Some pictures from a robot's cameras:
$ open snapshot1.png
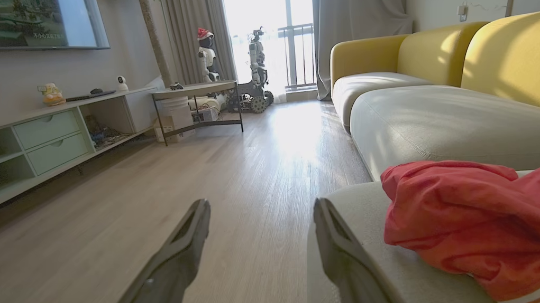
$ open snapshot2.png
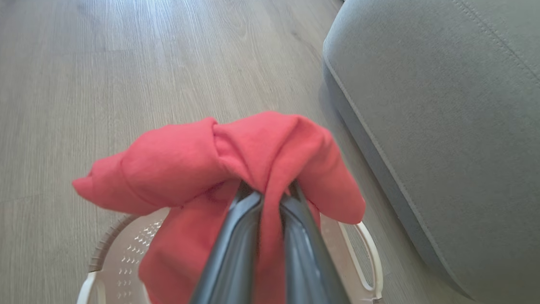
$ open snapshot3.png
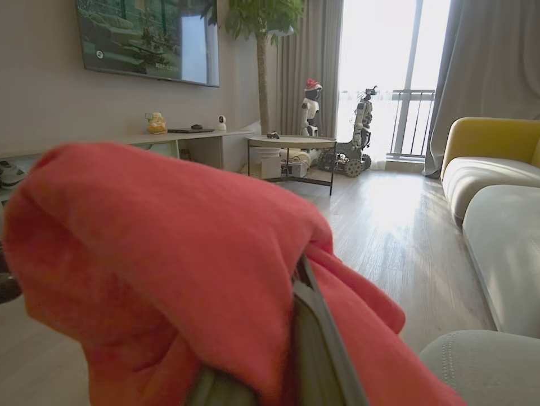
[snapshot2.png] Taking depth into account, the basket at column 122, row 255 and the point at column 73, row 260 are 15 cm apart.
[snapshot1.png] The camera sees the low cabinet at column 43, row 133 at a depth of 144 cm.
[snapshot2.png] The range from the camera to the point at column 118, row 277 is 27 cm.
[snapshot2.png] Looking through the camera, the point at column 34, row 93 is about 44 cm away.
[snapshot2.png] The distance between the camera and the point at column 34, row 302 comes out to 32 cm.
